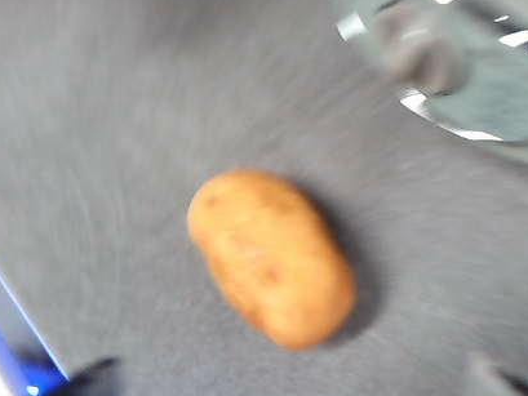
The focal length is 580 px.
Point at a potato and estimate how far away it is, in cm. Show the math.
Pixel: (275, 261)
Endpoints: (225, 172), (319, 341)
Apparent size = sqrt((319 - 225)^2 + (341 - 172)^2) = 193 px
Real size: about 9.4 cm
Depth = focal length * real size / apparent size = 580 * 9.4 / 193 = 28.2 cm
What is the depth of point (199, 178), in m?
0.32
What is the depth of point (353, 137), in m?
0.32
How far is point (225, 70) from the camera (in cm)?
32.8
